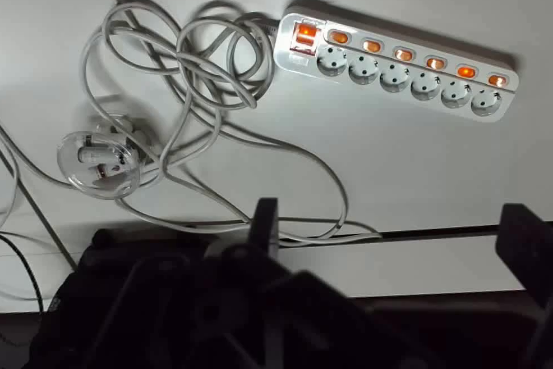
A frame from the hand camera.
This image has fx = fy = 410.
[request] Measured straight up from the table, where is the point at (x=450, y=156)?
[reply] Its height is 0.0 cm.
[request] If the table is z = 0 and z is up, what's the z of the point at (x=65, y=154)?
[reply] It's 6.6 cm up.
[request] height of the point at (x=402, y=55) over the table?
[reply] It's 3.4 cm up.
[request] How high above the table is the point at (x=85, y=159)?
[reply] It's 6.6 cm up.
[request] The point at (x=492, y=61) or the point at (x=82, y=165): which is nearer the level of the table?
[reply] It's the point at (x=492, y=61).
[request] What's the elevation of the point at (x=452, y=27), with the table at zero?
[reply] It's 0.0 cm up.
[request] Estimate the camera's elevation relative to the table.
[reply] The camera is at 54.6 cm.
